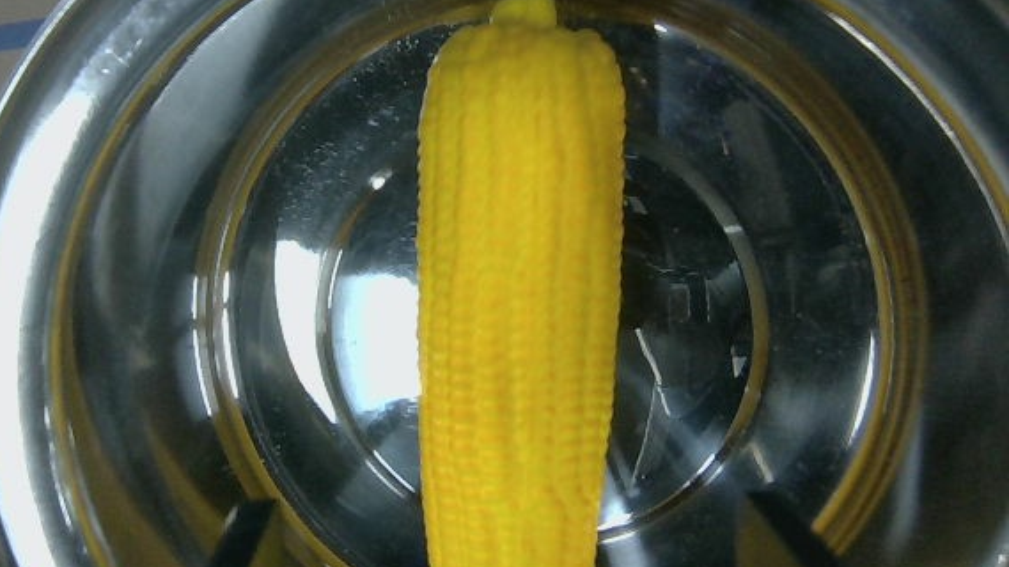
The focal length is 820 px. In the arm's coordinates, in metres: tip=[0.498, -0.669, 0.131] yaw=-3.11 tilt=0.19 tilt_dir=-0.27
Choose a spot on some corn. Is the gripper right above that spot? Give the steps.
Corn: at (522, 112)
Going straight down, the gripper lands at: (523, 462)
Offset right in the picture ≈ 0.002 m
Offset up in the picture ≈ 0.082 m
Picture right, in the arm's axes = (cos(yaw), sin(yaw)) = (cos(-3.11), sin(-3.11)) = (-1.000, -0.032)
Picture up, in the arm's axes = (-sin(yaw), cos(yaw)) = (0.032, -1.000)
Move = offset right × picture right + offset up × picture up = 0.002 × (-1.000, -0.032) + 0.082 × (0.032, -1.000) = (0.001, -0.082) m
Target = tip + move = (0.498, -0.669) + (0.001, -0.082) = (0.499, -0.751) m
Length of the move = √(0.001² + (-0.082)²) = 0.082 m
Lined up (within 0.02 m)? 0.082 ≥ 0.02, so no
